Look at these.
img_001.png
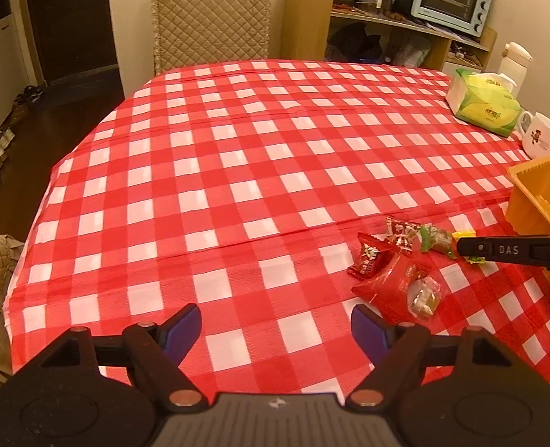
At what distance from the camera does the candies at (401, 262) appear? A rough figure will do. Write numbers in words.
Two hundred thirty-nine millimetres.
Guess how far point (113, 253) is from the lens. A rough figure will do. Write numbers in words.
Two hundred fifty-eight millimetres.
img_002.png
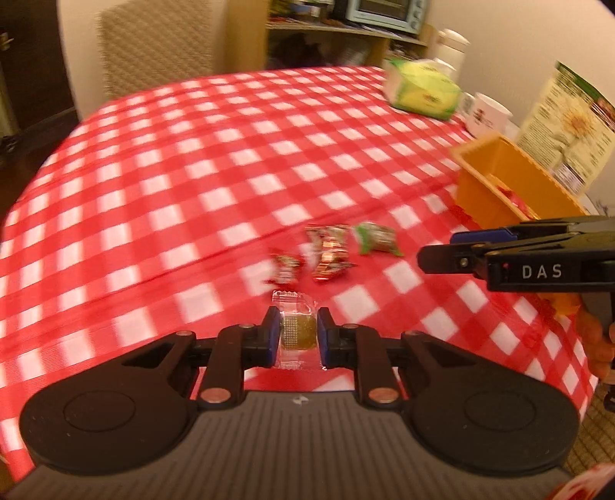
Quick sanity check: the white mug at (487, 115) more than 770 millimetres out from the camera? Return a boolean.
False
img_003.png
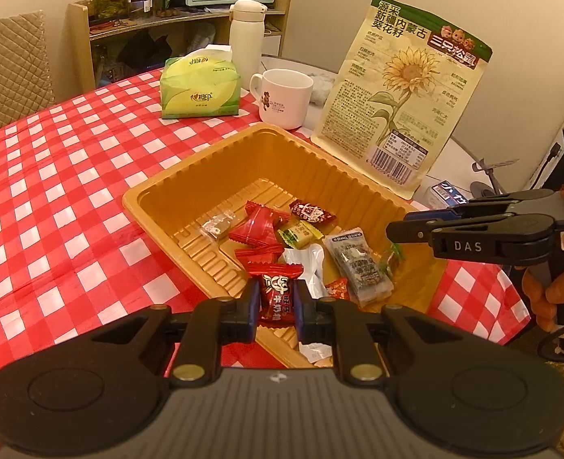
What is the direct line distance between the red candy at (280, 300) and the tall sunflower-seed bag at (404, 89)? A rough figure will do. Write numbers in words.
Three hundred sixty-six millimetres.
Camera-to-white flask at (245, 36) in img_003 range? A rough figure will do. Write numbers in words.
Four hundred ninety-one millimetres.
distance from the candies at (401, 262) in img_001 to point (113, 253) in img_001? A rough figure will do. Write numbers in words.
Two hundred fifty-four millimetres.
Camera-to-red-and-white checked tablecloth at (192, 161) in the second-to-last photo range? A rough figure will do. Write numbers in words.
Three hundred fifteen millimetres.
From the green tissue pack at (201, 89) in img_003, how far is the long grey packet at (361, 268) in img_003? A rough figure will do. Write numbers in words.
Three hundred sixty-four millimetres.
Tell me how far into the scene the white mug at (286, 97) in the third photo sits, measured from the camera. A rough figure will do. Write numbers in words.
Four hundred thirty-three millimetres.
